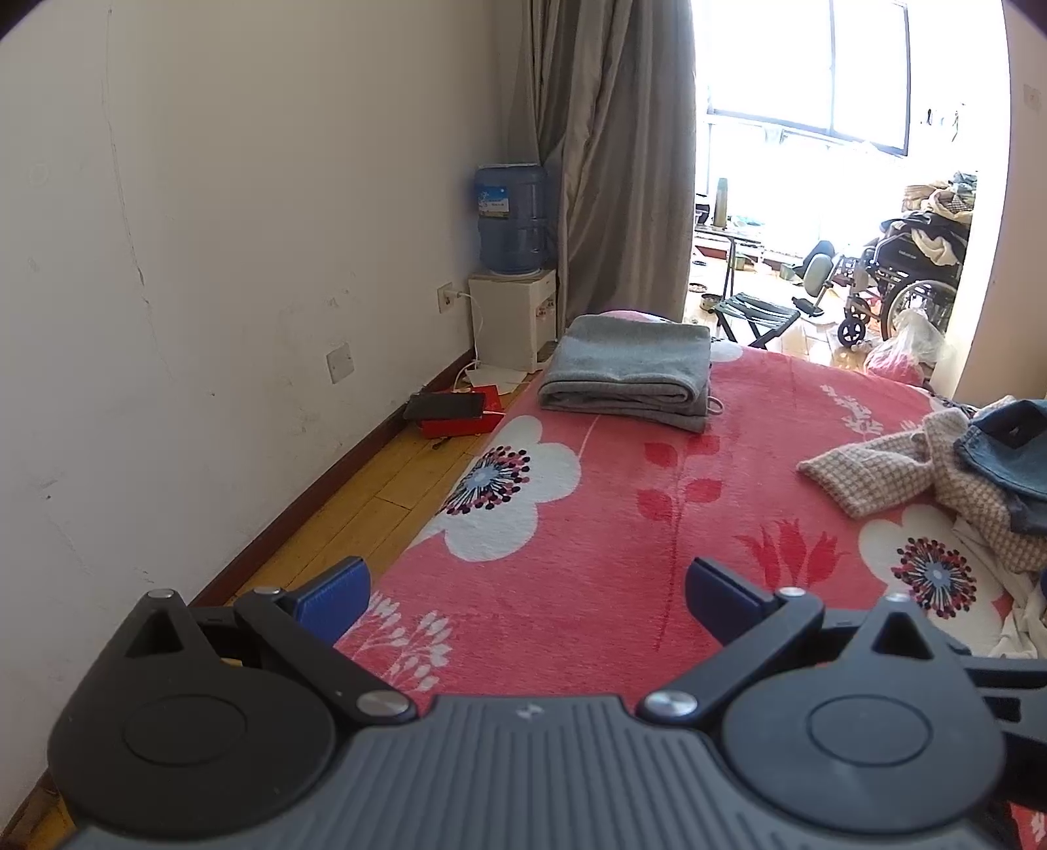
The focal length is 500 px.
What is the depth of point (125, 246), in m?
0.615
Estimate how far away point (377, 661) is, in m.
0.490
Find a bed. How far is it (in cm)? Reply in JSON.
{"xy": [588, 524], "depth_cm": 63.8}
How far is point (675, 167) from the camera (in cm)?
146.6
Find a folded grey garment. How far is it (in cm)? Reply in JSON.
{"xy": [627, 370], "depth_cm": 81.0}
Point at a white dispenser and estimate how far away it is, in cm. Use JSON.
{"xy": [514, 321], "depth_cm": 168.6}
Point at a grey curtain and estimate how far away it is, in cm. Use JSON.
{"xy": [608, 157], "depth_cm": 151.1}
